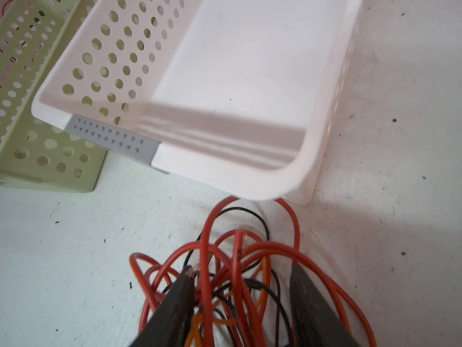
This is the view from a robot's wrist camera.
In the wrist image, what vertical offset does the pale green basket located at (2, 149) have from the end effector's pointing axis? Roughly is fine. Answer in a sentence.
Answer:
Jog 2 cm up.
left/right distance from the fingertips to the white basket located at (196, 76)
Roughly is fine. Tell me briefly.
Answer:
Probably 4 cm left.
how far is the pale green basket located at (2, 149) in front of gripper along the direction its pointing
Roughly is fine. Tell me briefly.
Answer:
Estimated 8 cm.
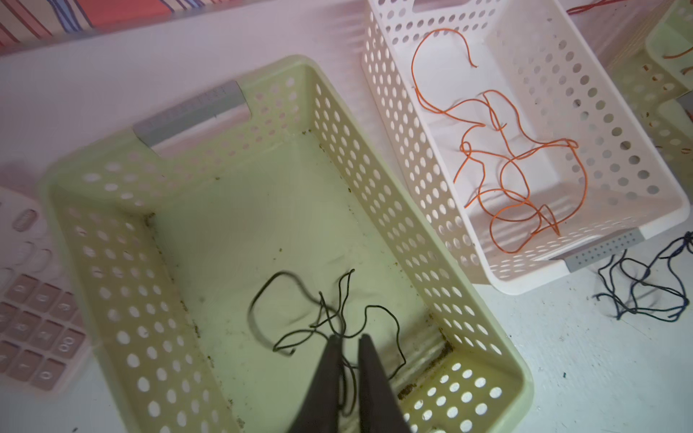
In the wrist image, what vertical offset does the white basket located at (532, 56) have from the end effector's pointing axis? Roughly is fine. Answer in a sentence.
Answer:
Jog 11 cm up.
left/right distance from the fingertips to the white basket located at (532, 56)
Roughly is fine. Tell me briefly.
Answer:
Probably 23 cm right.
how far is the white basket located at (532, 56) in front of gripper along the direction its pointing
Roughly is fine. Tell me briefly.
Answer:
Estimated 28 cm.
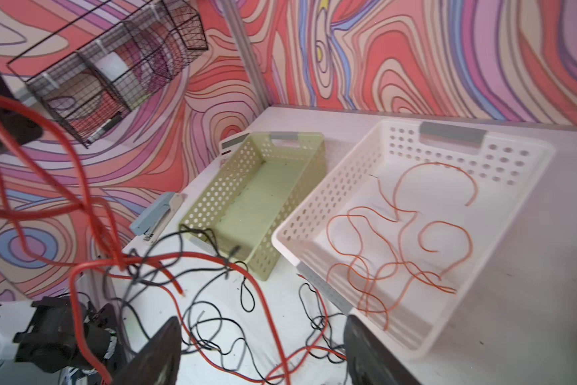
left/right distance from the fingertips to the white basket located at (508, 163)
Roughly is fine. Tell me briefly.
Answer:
Probably 33 cm right.
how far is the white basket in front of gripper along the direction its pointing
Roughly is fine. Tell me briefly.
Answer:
Estimated 22 cm.
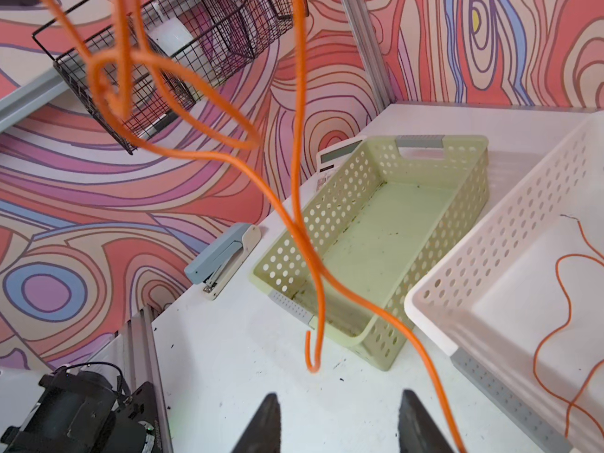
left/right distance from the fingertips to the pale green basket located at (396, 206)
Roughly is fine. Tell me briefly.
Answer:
Probably 11 cm right.
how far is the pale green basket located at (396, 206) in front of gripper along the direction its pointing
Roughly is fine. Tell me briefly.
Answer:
Estimated 40 cm.
